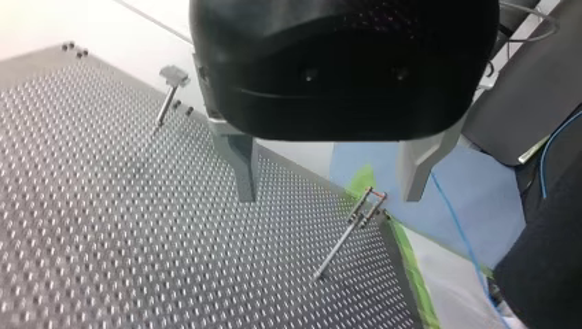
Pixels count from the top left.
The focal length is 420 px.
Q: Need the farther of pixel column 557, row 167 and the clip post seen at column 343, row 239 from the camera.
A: pixel column 557, row 167
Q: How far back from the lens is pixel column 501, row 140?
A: roughly 1.47 m
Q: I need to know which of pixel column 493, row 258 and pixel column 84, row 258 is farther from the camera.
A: pixel column 493, row 258
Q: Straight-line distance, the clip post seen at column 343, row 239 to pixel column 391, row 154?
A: roughly 0.80 m
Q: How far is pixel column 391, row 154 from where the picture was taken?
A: roughly 1.37 m
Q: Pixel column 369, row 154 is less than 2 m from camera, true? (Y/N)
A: Y
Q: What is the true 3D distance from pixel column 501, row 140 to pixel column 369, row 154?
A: roughly 0.51 m
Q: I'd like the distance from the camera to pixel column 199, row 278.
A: roughly 0.50 m
